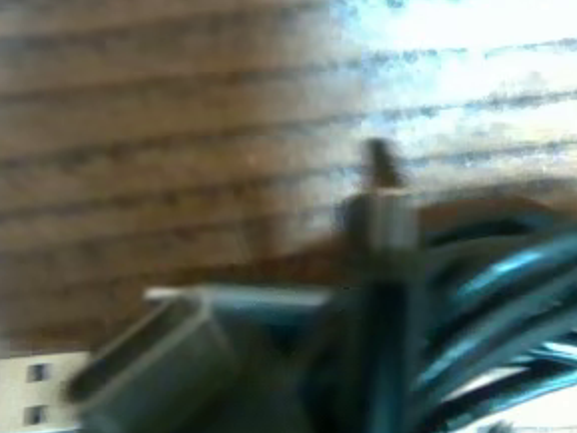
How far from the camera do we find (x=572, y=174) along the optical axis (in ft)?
0.321

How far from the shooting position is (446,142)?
0.095 meters

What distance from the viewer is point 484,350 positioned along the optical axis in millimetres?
91

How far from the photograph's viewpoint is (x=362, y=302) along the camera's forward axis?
0.079m

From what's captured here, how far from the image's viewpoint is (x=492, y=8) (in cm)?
8.9

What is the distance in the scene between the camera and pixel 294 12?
88mm

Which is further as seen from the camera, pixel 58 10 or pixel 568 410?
pixel 568 410

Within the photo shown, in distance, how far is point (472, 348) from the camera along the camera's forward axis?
0.090m

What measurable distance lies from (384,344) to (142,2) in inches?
2.09

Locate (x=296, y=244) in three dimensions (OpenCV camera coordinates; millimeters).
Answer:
(1, 4, 98)

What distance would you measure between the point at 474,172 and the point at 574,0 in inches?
1.10

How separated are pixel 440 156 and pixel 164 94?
4.0 cm

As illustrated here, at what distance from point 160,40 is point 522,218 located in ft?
0.192

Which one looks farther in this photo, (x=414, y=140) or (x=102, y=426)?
(x=414, y=140)

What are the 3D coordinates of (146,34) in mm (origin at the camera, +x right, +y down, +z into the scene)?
(-18, -23, 87)

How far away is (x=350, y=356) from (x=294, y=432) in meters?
0.014

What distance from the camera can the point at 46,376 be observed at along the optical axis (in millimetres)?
101

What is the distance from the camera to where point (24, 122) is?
3.55 inches

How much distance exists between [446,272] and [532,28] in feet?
0.121

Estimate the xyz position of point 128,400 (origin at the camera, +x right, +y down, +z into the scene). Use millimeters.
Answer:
(-17, 20, 72)
